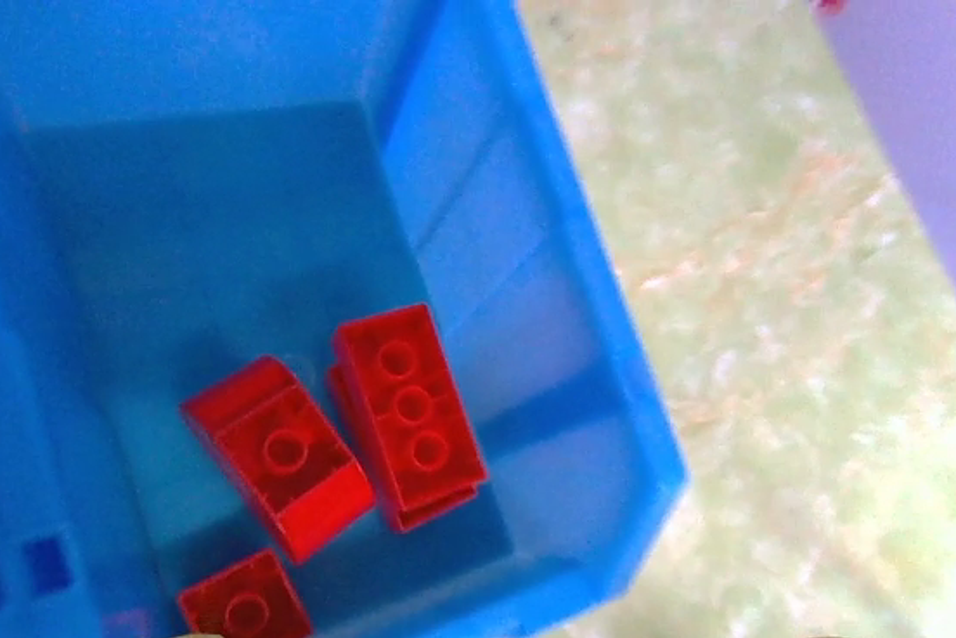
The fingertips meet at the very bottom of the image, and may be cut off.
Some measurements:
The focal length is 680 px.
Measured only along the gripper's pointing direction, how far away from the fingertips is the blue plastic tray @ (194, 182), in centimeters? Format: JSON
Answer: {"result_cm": 20.0}
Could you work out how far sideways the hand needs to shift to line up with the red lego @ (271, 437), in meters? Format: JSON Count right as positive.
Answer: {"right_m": -0.076}
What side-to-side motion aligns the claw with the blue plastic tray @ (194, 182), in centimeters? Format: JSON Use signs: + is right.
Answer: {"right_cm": -12.4}
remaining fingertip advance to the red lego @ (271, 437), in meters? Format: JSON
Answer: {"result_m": 0.112}
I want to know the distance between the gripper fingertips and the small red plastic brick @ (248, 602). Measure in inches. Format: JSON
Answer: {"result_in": 6.1}
